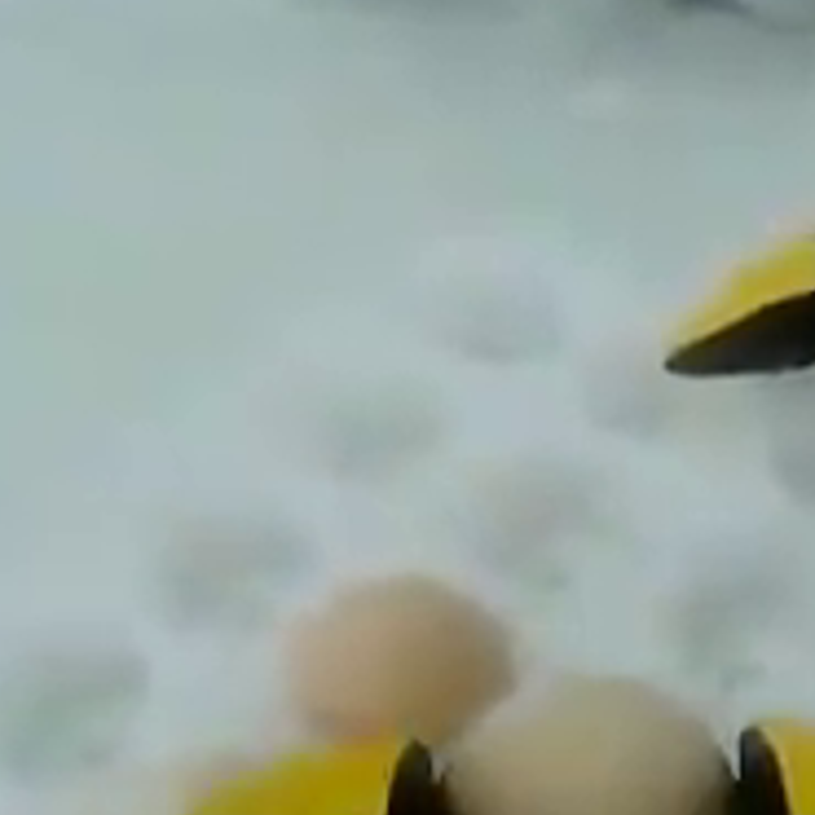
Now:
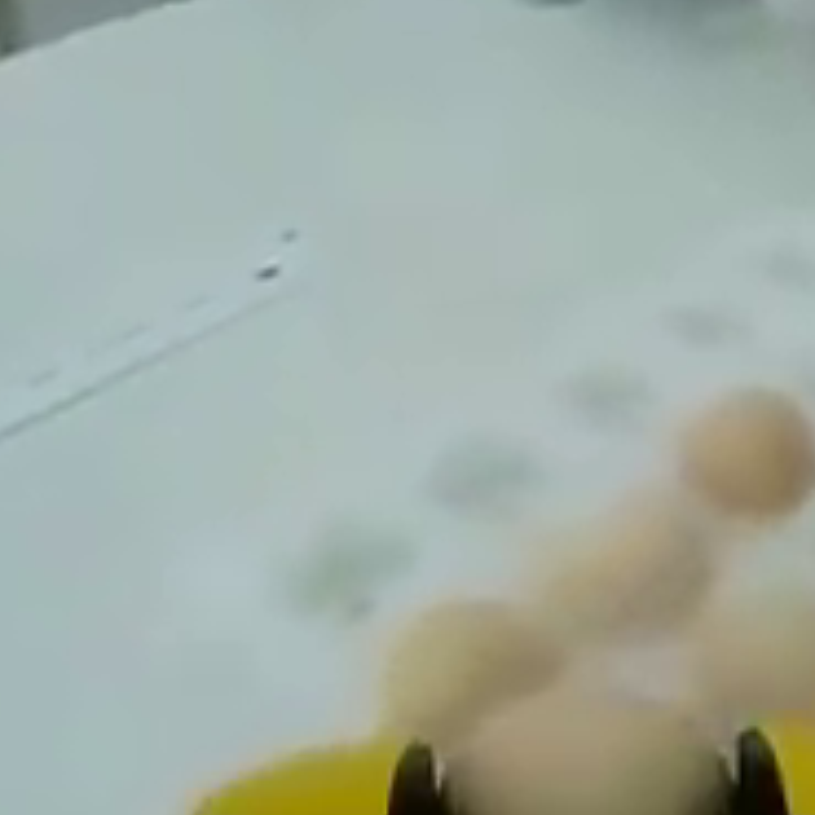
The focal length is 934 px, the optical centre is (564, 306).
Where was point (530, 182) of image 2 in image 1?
[204, 220]
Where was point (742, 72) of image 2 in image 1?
[483, 50]
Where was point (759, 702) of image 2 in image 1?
out of view
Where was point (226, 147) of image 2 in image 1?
out of view
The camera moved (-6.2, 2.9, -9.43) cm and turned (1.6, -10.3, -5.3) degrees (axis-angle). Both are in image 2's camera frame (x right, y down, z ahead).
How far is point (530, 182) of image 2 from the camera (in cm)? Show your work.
Same point in image 1: (204, 220)
Lens distortion: too large to triangulate
Depth ~ 48.9 cm
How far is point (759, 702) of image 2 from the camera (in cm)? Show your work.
Same point in image 1: out of view, so can't triangulate
Depth ~ 18.1 cm
